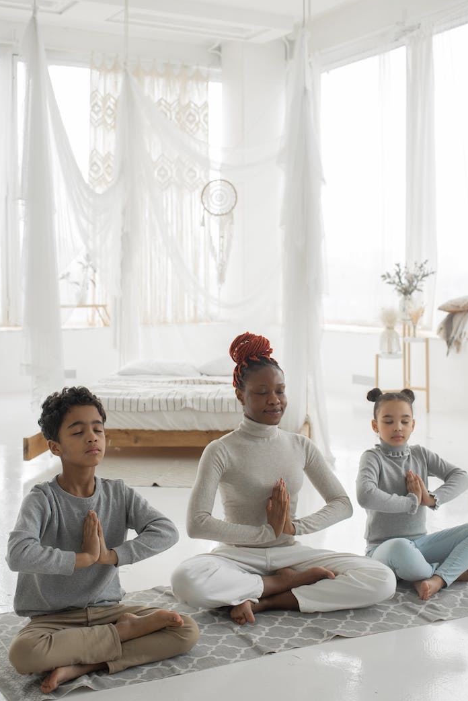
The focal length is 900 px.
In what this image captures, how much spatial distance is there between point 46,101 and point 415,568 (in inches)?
125

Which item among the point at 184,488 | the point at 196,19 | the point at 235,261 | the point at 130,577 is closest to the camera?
the point at 130,577

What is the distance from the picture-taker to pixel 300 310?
463 cm

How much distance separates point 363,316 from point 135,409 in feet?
10.9

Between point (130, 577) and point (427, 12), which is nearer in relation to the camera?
point (130, 577)

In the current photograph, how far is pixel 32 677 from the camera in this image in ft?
7.31

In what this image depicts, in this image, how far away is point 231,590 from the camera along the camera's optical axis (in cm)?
258

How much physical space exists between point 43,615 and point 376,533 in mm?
1179

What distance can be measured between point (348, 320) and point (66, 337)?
2.47 metres

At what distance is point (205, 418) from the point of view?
484 centimetres

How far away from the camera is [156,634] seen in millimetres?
2328

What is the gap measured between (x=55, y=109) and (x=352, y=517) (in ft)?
8.81

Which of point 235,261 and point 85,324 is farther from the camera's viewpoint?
point 85,324

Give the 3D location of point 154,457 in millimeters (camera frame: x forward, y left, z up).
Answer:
(4987, 442, -593)

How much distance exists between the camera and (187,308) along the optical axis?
585 centimetres

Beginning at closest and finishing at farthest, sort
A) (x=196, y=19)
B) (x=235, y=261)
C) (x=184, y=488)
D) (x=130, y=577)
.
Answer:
1. (x=130, y=577)
2. (x=184, y=488)
3. (x=235, y=261)
4. (x=196, y=19)

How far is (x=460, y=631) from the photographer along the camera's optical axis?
2.51 metres

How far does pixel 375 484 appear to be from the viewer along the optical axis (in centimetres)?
288

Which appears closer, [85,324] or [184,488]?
[184,488]

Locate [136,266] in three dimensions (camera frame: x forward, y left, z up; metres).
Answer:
(5.64, 0.62, 0.53)

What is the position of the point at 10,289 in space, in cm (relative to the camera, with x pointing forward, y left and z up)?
(784, 196, 54)

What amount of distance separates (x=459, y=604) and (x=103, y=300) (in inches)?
139

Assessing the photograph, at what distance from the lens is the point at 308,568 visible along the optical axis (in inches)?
109
